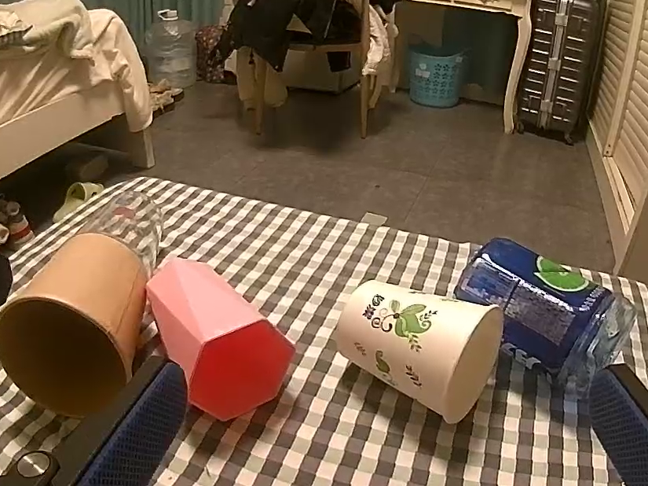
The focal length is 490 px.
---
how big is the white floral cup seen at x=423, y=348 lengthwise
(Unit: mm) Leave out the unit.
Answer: 95
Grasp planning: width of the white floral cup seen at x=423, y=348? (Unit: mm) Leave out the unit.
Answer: 58
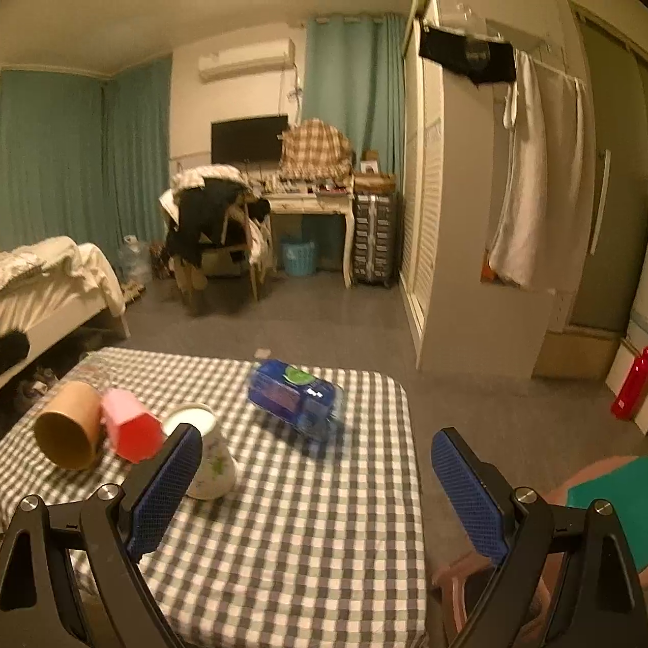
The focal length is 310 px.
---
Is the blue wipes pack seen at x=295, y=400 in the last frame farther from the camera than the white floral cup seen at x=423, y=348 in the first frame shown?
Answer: yes
